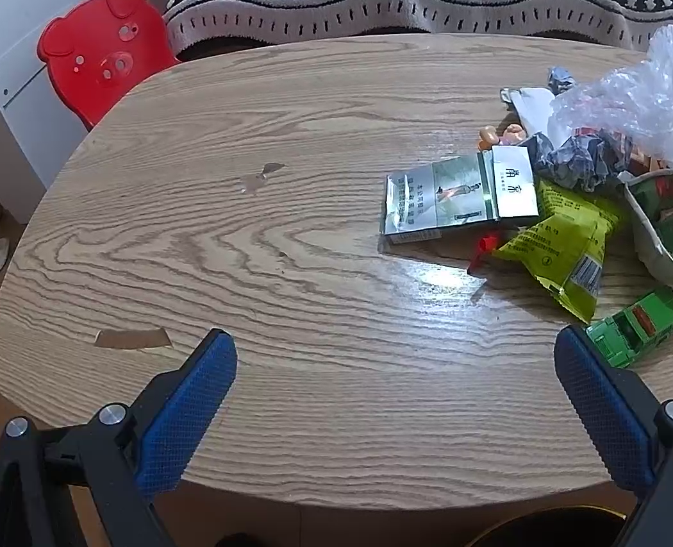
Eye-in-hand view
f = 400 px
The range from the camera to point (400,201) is 26.8 cm.
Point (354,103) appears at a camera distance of 37.6 cm.
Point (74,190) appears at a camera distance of 36.8 cm.
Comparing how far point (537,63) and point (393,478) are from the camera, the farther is point (537,63).
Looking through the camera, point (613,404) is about 6.9 cm away.
